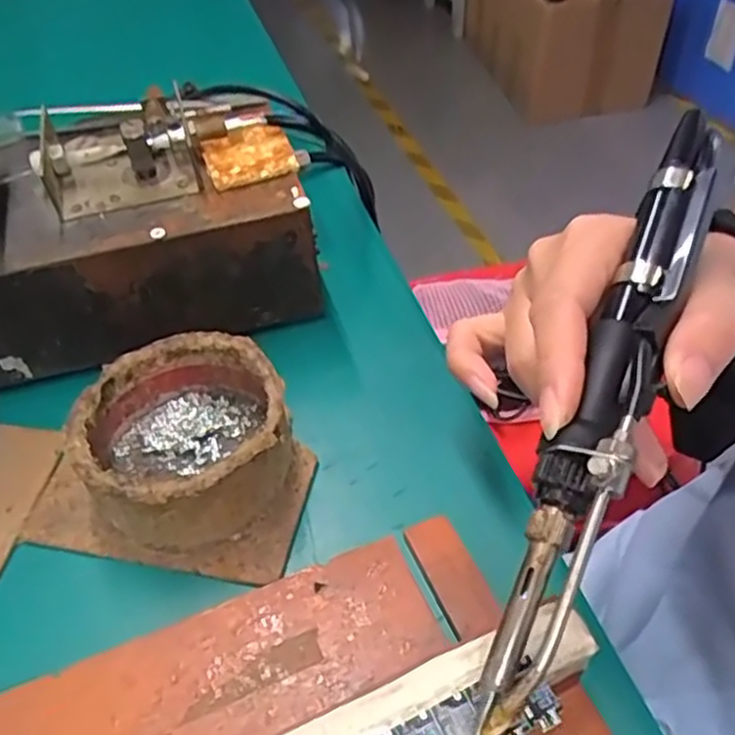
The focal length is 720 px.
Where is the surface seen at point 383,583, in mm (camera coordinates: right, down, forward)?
(6, 79, 263)

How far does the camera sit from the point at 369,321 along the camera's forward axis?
371 millimetres

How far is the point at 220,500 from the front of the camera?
265mm

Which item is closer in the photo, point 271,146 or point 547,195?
point 271,146

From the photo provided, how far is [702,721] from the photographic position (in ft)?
0.984

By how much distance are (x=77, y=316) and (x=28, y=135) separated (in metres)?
0.114

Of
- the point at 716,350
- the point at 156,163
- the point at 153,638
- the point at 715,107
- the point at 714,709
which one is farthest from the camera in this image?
the point at 715,107

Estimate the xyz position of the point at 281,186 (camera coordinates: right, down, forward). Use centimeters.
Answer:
(-3.9, -8.2, 33.1)

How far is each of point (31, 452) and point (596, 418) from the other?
24.3 cm

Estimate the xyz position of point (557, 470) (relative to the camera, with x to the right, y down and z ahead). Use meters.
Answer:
(0.054, 0.029, 0.206)

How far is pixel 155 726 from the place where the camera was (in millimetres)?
233

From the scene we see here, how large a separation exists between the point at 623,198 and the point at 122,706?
6.943 ft

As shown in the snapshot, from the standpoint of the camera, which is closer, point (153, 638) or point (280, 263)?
point (153, 638)

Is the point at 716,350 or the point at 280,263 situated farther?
the point at 280,263

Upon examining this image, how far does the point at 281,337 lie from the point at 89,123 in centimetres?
14.9

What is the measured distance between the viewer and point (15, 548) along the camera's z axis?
11.29 inches

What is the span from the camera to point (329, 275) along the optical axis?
0.397m

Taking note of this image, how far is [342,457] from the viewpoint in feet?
1.018

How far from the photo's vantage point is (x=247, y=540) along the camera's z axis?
282 mm

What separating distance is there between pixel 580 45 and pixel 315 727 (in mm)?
1966

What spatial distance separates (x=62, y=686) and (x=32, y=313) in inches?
6.25

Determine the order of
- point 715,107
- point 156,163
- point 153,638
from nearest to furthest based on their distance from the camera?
point 153,638
point 156,163
point 715,107

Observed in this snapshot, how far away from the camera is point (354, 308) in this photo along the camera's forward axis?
0.378 meters
